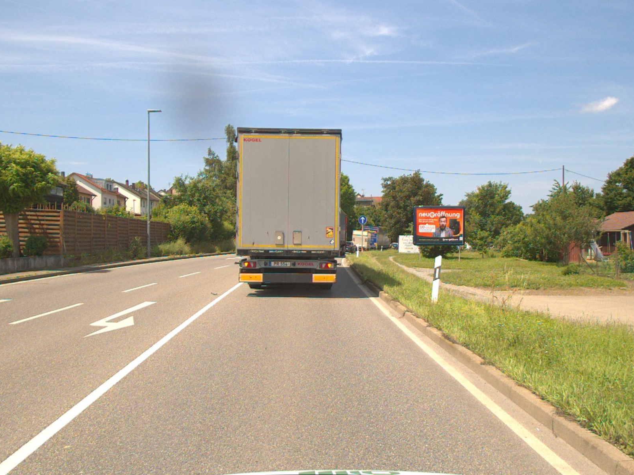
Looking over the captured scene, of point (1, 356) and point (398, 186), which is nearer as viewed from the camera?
point (1, 356)

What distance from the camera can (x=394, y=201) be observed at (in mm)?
71566

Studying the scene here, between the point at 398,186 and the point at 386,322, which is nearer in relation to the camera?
the point at 386,322

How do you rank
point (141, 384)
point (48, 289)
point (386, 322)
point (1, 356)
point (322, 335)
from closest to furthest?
point (141, 384), point (1, 356), point (322, 335), point (386, 322), point (48, 289)

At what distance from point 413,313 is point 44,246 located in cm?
1699

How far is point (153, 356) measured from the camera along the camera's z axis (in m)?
8.00

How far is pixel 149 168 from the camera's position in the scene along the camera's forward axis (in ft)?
120

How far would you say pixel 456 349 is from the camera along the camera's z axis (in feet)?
27.1

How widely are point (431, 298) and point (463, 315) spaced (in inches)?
93.6

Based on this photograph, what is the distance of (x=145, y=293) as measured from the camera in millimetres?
15972

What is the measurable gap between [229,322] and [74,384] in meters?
4.62

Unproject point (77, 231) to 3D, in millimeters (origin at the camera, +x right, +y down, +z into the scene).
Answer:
(-9990, -240, 26620)

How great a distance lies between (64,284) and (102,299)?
15.7ft

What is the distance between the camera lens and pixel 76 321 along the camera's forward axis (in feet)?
35.7

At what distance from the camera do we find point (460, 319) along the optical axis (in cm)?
997

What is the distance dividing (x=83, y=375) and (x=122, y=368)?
49 centimetres

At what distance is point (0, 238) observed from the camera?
21.6m

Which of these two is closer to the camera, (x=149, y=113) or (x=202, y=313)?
(x=202, y=313)

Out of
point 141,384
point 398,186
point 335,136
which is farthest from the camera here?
point 398,186

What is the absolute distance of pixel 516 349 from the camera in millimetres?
7389

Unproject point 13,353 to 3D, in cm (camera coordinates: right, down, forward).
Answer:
(-378, 138, 797)

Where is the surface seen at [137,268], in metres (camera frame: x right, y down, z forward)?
(-7.45, 1.24, 26.52)

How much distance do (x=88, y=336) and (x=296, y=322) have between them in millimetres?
3525
